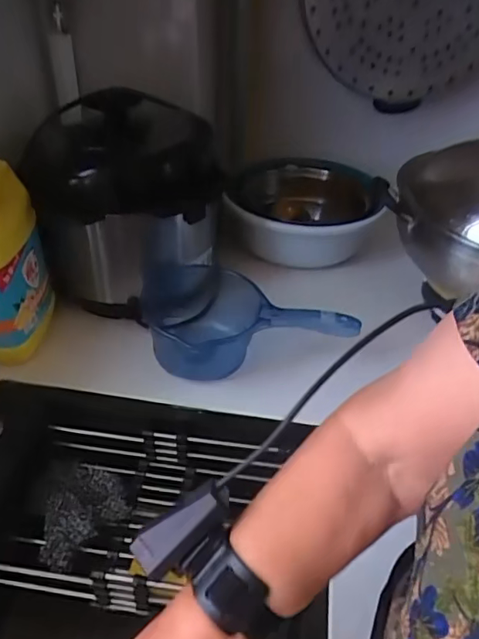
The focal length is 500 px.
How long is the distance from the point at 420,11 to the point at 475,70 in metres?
0.13

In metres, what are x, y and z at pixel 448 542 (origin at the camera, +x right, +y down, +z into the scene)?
(0.093, 0.100, 0.224)

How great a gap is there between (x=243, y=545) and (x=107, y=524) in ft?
1.08

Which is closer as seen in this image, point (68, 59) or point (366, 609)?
point (366, 609)

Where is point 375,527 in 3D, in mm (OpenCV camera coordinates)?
(88, 134, 324)

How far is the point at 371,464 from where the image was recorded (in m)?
0.32

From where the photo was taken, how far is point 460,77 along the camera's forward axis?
0.82 m

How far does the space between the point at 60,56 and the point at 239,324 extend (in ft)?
1.67

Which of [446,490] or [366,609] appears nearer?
[446,490]

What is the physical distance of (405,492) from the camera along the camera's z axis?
0.32 metres

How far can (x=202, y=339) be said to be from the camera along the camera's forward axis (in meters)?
0.72

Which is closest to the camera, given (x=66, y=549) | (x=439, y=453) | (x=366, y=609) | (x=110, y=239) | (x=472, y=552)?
(x=472, y=552)

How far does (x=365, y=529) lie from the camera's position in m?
0.32

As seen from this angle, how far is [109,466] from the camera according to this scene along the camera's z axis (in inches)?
25.43

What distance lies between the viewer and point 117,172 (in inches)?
24.92

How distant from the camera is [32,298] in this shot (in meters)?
0.66

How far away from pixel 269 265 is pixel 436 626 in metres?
0.69

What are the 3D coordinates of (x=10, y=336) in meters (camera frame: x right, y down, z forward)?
(-0.291, 0.021, 0.636)

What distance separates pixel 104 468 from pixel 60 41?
25.24 inches

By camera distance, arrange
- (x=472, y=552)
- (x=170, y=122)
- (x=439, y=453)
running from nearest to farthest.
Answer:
1. (x=472, y=552)
2. (x=439, y=453)
3. (x=170, y=122)

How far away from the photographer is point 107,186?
2.053 ft

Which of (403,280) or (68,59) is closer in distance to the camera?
(68,59)

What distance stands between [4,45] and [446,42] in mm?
671
